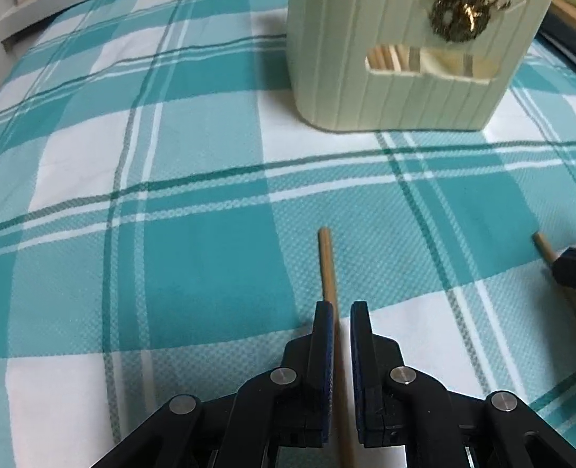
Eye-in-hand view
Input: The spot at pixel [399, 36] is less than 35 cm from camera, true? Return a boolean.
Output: True
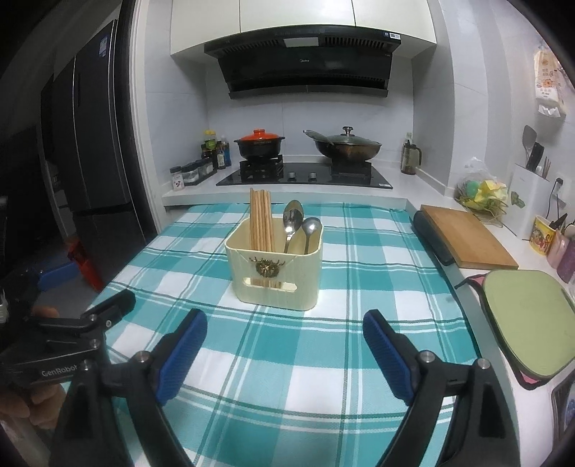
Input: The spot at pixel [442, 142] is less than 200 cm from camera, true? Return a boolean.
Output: True
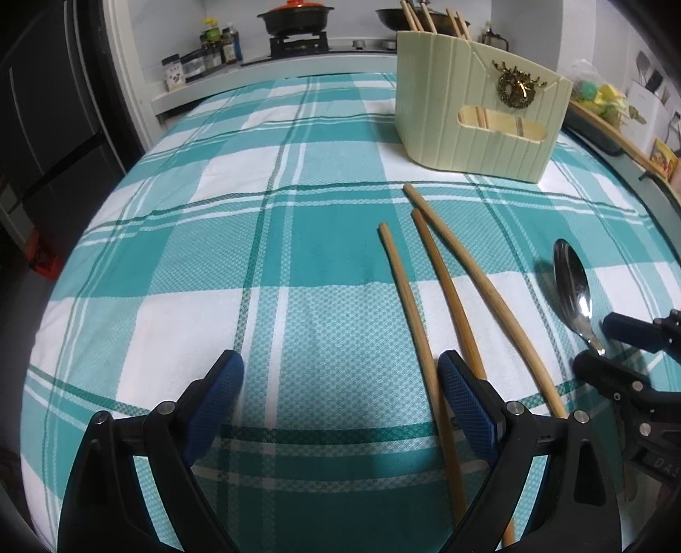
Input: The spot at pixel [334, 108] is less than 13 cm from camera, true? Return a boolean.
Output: False
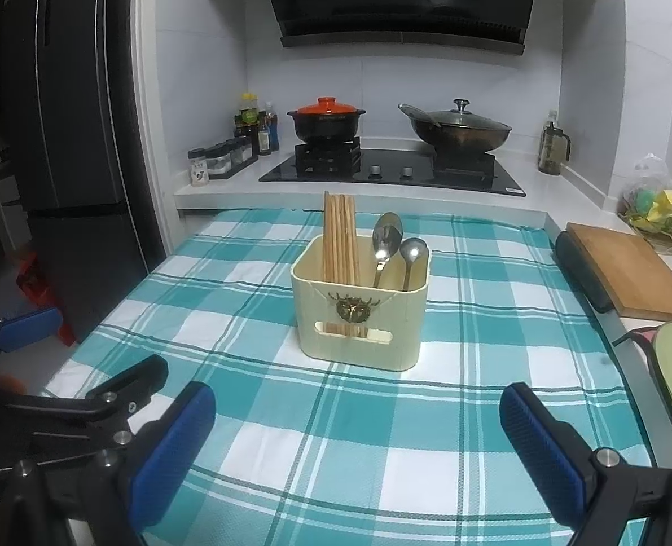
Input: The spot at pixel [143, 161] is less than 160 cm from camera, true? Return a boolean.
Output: True
